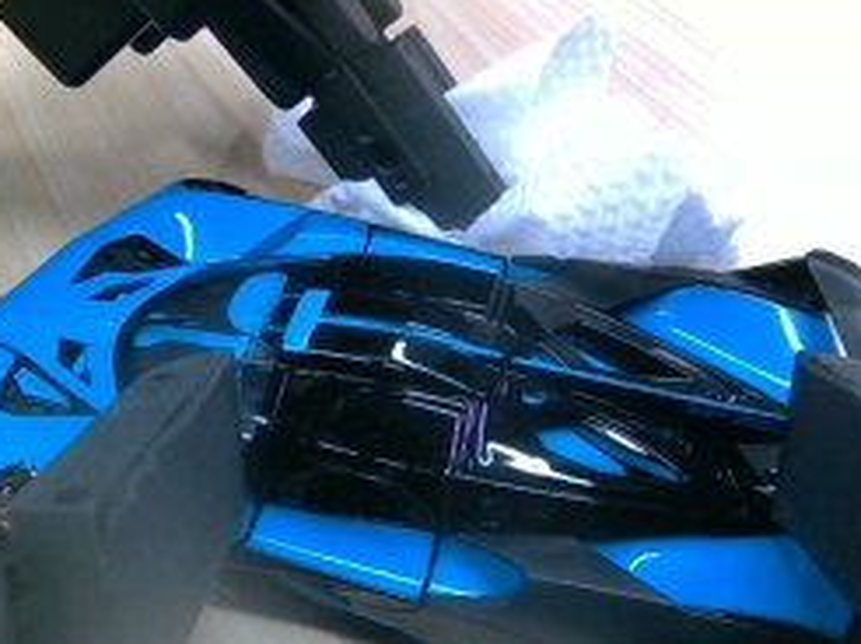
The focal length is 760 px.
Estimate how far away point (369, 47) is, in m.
0.123
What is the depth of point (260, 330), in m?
0.117
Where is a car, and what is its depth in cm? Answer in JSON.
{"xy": [512, 411], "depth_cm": 10.1}
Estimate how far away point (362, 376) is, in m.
0.103
